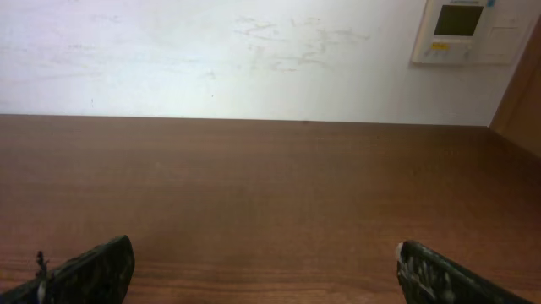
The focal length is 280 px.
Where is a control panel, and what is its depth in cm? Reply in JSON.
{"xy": [461, 29], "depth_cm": 53.6}
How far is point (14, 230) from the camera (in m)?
0.318
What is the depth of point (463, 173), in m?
0.466
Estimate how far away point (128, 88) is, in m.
0.590
